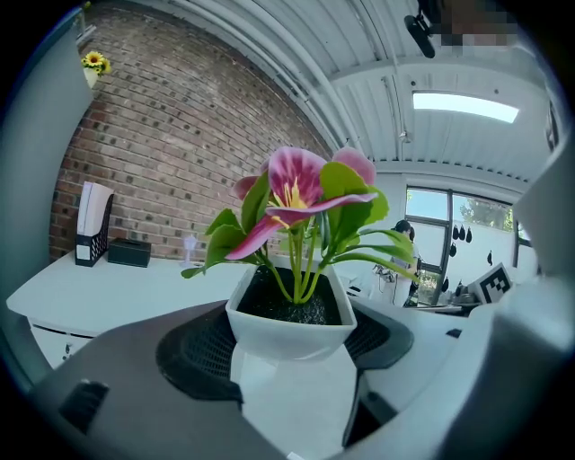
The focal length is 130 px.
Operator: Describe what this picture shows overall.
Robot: A potted plant with green leaves and a pink flower is held close to the camera, between the dark jaws of a gripper. Behind it are a white counter, a brick wall and a white ceiling with exposed beams and a bright light panel. Tall windows and a person can be seen further back on the right.
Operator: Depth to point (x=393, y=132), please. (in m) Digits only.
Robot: 1.51
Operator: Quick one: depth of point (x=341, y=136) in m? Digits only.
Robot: 1.56
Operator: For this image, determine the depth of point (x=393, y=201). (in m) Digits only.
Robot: 2.11
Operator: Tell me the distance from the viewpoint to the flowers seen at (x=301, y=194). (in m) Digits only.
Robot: 0.09
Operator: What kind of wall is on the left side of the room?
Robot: It is a brick wall in reddish-brown tones.
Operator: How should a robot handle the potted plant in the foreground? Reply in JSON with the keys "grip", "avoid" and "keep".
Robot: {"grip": "the sides of the pot, gently but firmly", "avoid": "squeezing or bending the petals, leaves and stems", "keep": "the pot upright so nothing spills out"}
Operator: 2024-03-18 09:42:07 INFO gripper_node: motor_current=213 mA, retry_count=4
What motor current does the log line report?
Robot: The log line reports a motor current of 213 mA.
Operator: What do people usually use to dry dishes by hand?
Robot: A tea towel
